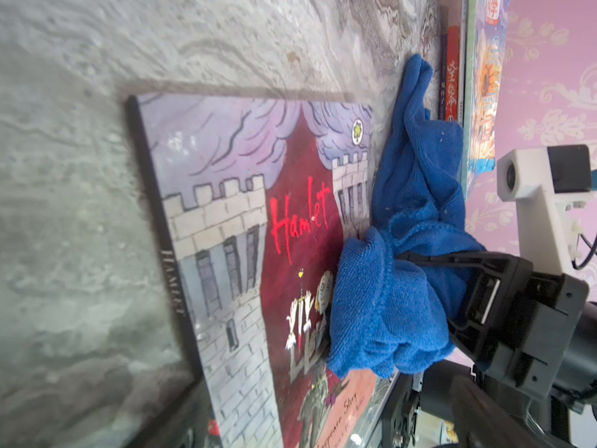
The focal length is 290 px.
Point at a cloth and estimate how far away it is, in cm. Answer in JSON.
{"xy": [394, 301], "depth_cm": 16.3}
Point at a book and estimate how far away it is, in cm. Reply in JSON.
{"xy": [255, 167], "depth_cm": 11.4}
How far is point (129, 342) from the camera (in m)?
0.08
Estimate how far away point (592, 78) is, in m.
0.46
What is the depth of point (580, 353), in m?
0.17
